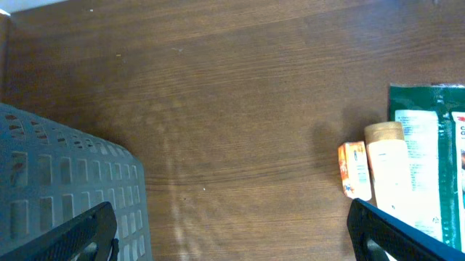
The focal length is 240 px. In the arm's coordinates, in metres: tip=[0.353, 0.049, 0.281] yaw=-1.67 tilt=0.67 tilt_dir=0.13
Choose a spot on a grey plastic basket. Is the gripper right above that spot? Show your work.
Grey plastic basket: pixel (68, 170)
Spot straight below the gripper: (264, 186)
Offset right in the image ≈ -0.175 m
Offset up in the image ≈ 0.020 m
Image right, in the arm's axes = (cos(yaw), sin(yaw)) = (cos(-1.67), sin(-1.67)) = (-0.099, -0.995)
Image up, in the arm's axes = (-sin(yaw), cos(yaw)) = (0.995, -0.099)
Move = offset right × image right + offset up × image up = -0.175 × (-0.099, -0.995) + 0.020 × (0.995, -0.099) = (0.037, 0.172) m
Target = tip + move = (0.353, 0.049) + (0.037, 0.172) = (0.390, 0.221) m
Length of the move = √(0.037² + 0.172²) = 0.176 m
Lined up (within 0.02 m)? 0.176 ≥ 0.02, so no
